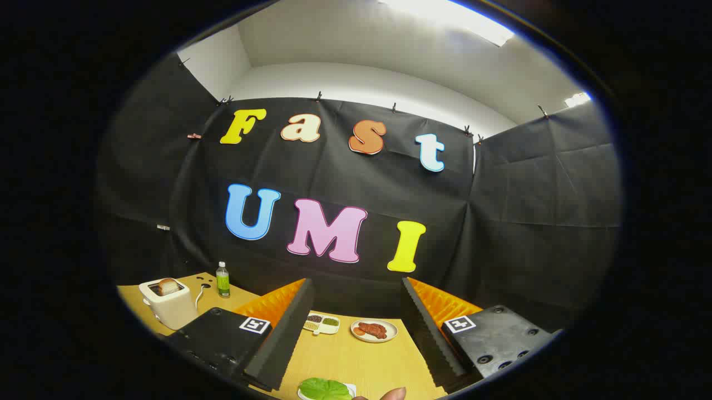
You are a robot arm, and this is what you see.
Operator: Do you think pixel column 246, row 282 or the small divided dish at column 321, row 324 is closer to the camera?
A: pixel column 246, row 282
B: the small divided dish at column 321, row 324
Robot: B
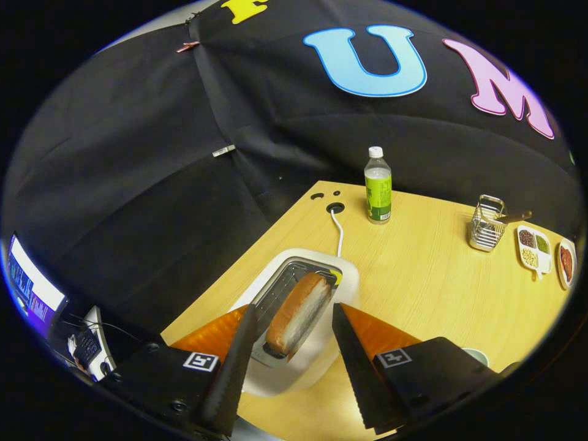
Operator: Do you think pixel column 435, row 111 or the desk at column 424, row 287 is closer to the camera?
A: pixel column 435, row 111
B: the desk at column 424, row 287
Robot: B
